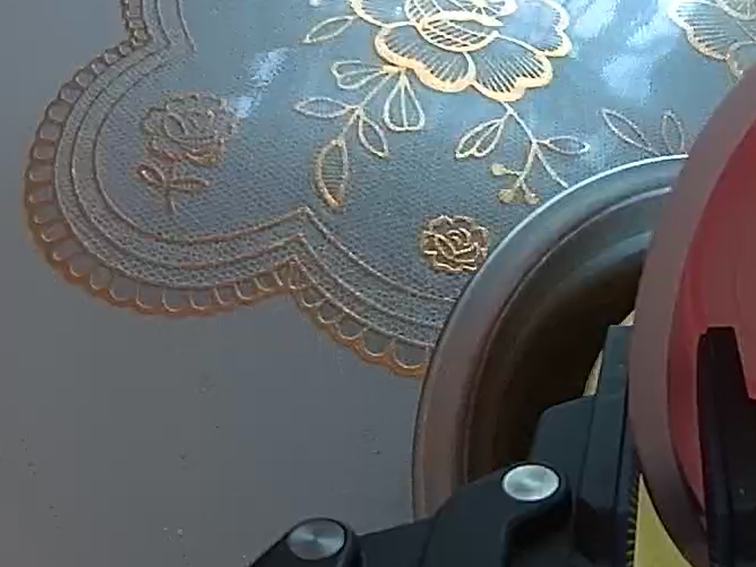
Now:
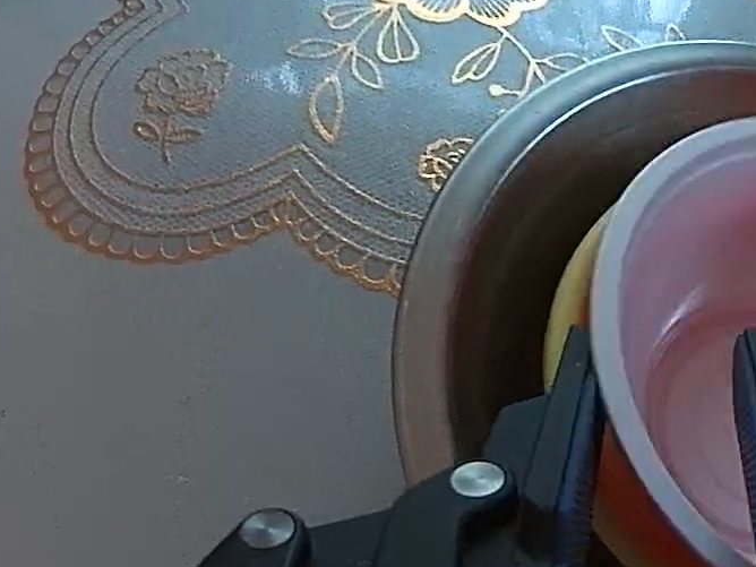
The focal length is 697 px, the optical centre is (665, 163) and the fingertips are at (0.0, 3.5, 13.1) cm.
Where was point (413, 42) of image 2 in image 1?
[419, 111]
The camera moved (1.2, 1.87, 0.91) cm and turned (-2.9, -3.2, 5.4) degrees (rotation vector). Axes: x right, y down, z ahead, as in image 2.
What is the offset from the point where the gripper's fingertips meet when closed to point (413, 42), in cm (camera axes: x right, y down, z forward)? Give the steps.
In image 1: (419, 111)
Lens distortion: too large to triangulate
Depth ~ 22.2 cm
Right of the camera ~ -8.5 cm
Down from the camera ~ -4.1 cm
From the fingertips = (right, down, depth) - fingertips = (-8.5, -4.1, 22.2) - (0.0, 3.5, 13.1) = (-8.5, -7.6, 9.1) cm
Is that point where the fingertips would close? no
